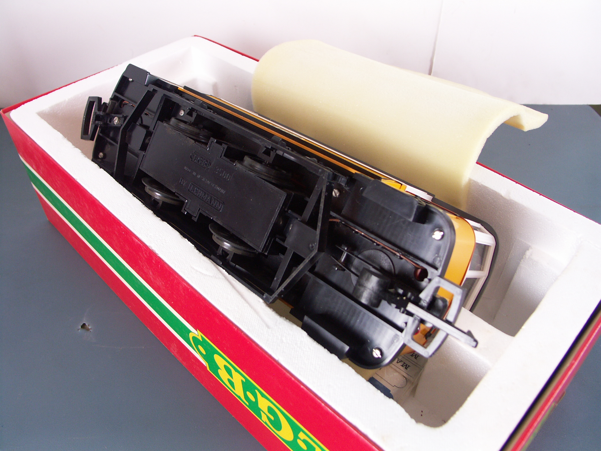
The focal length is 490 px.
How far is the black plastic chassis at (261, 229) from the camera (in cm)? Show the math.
Opposite edges: (83, 116), (477, 342)
Real size ≈ 29.5 cm
Size in the image = √((477 - 83)² + (342 - 116)²) = 454 px
Depth = focal length × real size / size in the image = 490 × 29.5 / 454 = 31.8 cm
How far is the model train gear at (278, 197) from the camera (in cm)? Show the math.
Opposite edges: (82, 116), (476, 346)
Real size ≈ 31.9 cm
Size in the image = √((476 - 82)² + (346 - 116)²) = 456 px
Depth = focal length × real size / size in the image = 490 × 31.9 / 456 = 34.3 cm
